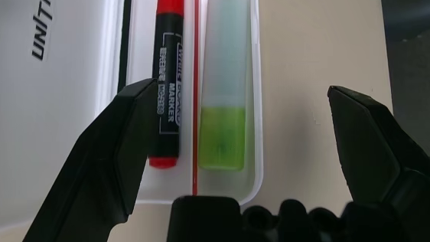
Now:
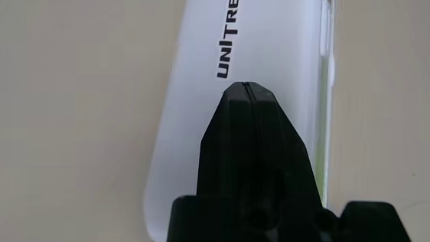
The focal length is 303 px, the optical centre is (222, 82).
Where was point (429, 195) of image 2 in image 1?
hidden
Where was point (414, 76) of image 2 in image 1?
[332, 29]
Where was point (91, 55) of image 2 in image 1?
hidden
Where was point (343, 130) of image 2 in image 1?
[273, 88]
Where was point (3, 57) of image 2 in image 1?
out of view
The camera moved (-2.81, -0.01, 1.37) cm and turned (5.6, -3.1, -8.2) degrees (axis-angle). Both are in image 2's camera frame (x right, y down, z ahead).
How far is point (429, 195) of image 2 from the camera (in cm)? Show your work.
In image 1: hidden, so can't triangulate
Estimated depth ≈ 14.7 cm
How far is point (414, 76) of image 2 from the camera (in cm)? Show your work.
In image 1: (332, 29)
Lens distortion: small
Without the rotation = (332, 29) rotated by (-5.6, 3.1, 8.2) degrees = (354, 76)
Disparity in x = 354 - 414 = -60 px
Pixels from centre = 354 - 222 = 132 px
Depth = (focal length · move right - pixels from centre · move ahead) / disparity = (303 · (-2.81) - 132 · 1.37) / (-60) = (-851.43 - 180.84) / (-60) = -1032.27 / (-60) = 17.2 cm
